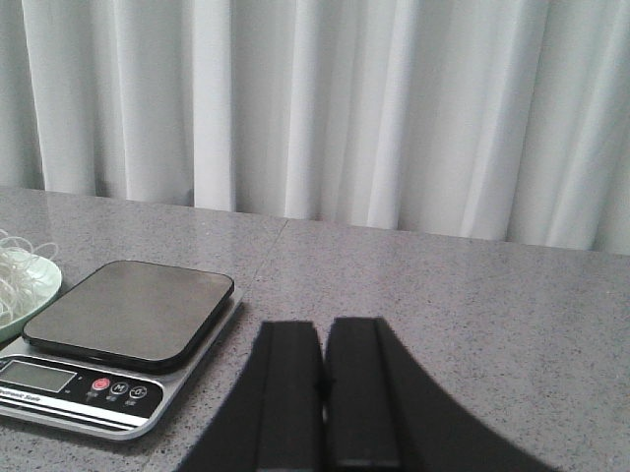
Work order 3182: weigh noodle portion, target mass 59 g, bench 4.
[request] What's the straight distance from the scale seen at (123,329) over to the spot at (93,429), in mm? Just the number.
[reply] 91
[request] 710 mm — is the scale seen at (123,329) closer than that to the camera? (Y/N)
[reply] Y
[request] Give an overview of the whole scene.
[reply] A digital scale sits on the left of a speckled grey countertop, beside a pale round dish holding thin, whitish strands. Pale vertical folds, like a curtain, hang behind the counter. Blurry dark gripper fingers reach in from the bottom of the view.
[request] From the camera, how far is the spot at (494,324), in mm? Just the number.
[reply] 502
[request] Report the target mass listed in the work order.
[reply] 59 g
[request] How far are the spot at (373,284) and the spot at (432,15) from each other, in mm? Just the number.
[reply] 372
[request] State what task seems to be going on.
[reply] The robot may be about to weigh something on the scale, though nothing is on it yet.
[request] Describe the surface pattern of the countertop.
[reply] The countertop is grey with a fine speckled pattern.
